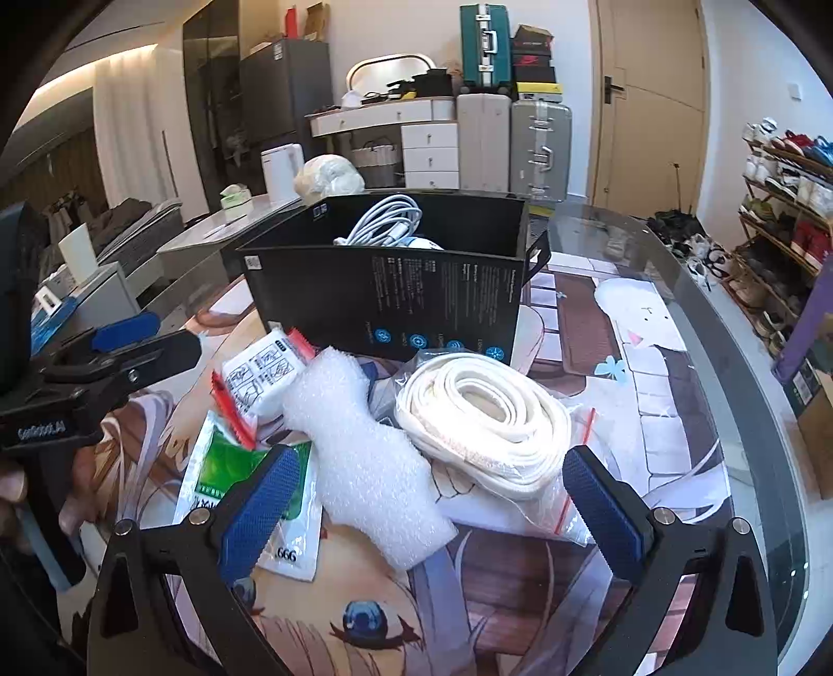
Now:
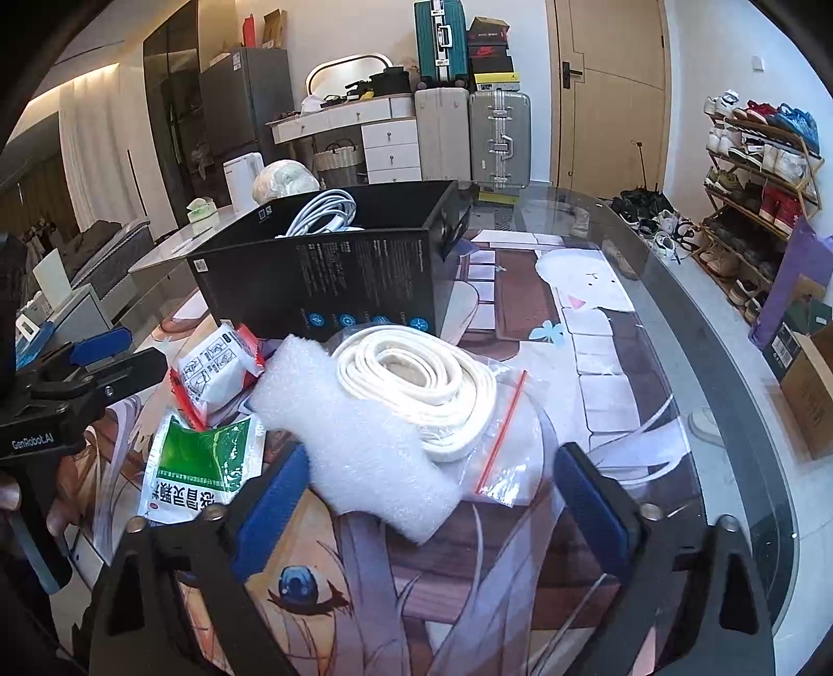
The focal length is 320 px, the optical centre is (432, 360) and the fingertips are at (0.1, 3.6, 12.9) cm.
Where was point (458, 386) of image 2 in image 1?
[537, 424]
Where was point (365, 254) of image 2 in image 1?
[451, 276]
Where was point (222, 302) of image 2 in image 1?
[275, 304]
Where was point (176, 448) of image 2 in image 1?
[221, 464]
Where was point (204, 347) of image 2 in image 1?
[253, 353]
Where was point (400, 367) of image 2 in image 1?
[477, 398]
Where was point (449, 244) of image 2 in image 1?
[529, 272]
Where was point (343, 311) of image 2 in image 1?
[414, 331]
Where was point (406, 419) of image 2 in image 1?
[487, 455]
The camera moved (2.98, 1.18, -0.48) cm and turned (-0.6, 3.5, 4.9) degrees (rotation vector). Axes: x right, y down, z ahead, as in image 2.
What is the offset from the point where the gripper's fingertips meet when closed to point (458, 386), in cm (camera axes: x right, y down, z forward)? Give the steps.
Match in image 1: (537, 424)
Lens distortion: too large to triangulate
Depth ≈ 14.5 cm
Right of the camera = (x − centre x) × depth / focal length = (458 − 432) × 14.5 / 320 = 1.2 cm
Down from the camera = (y − centre y) × depth / focal length = (386 − 360) × 14.5 / 320 = 1.2 cm
From the fingertips = (right, down, depth) − fingertips = (1.2, 1.2, 14.5) − (0.1, 3.6, 12.9) = (1.1, -2.4, 1.6) cm
Between the fingers? no
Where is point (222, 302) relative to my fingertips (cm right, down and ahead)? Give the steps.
Match in image 1: (275, 304)
Lens distortion: too large to triangulate
Depth ≈ 19.1 cm
Right of the camera ≈ -15.0 cm
Down from the camera ≈ -4.2 cm
From the fingertips = (right, down, depth) − fingertips = (-15.0, -4.2, 19.1) − (0.1, 3.6, 12.9) = (-15.1, -7.8, 6.2) cm
Between the fingers? no
